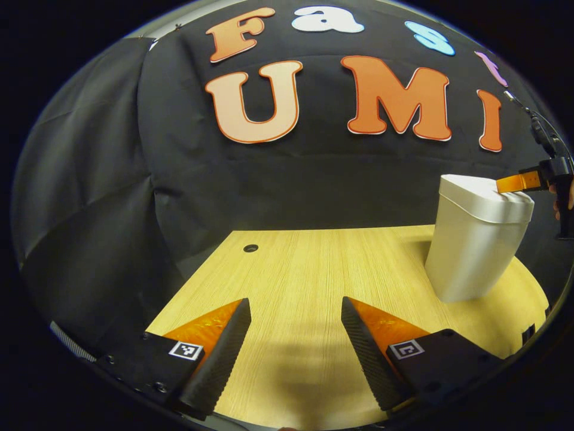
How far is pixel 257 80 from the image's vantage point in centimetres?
44.3

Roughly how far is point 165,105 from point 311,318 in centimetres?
82.7

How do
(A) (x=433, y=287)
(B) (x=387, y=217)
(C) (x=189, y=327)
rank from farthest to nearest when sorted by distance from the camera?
(B) (x=387, y=217)
(A) (x=433, y=287)
(C) (x=189, y=327)

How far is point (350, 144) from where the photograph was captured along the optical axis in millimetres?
524

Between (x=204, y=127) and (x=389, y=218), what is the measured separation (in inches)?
29.37

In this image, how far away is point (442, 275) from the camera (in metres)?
0.318

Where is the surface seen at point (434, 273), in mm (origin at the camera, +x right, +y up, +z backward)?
(375, -168, -358)

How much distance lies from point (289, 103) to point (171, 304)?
731 mm

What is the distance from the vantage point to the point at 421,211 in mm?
600

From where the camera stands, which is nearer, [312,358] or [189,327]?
[189,327]

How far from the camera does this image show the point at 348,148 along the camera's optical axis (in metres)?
0.531

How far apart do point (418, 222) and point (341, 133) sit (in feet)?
1.598

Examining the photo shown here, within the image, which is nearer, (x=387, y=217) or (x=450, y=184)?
(x=450, y=184)

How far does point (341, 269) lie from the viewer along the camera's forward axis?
1.631ft

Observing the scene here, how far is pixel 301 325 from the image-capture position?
1.096ft

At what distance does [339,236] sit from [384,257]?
0.634ft

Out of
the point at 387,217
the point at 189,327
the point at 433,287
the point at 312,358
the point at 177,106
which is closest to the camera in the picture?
the point at 189,327

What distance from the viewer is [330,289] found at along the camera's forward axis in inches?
16.89

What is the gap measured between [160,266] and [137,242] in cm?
14.8

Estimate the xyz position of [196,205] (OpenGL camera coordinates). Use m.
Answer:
(-0.331, 0.042, -0.643)

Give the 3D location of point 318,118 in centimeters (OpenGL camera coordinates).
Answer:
(8.8, 32.6, -49.2)

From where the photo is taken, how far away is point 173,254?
26.06 inches
